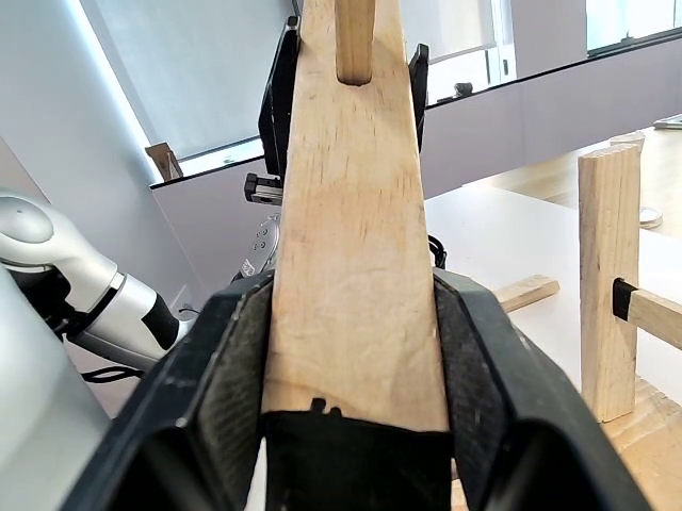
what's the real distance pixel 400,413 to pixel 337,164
Around 71 millimetres, point to point.
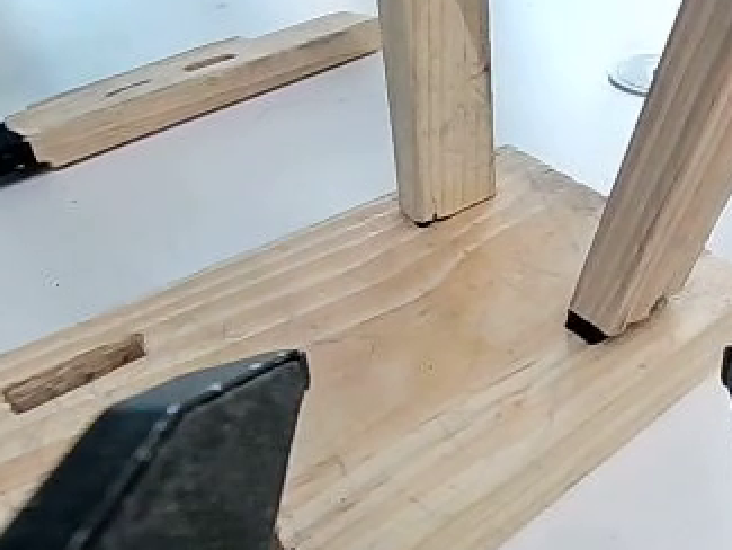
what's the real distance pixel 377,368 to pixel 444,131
Around 98 millimetres, point to point.
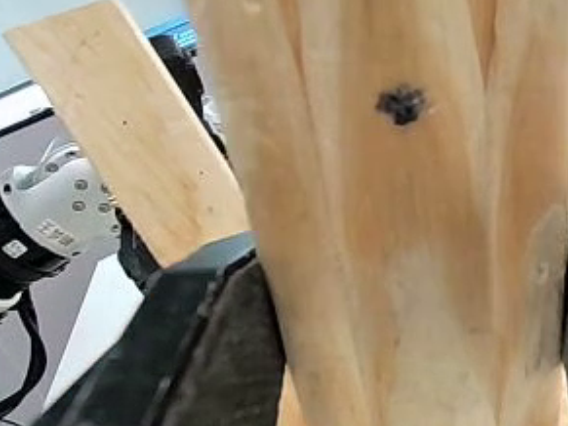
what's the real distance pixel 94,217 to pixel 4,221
Around 49 millimetres, point to point.
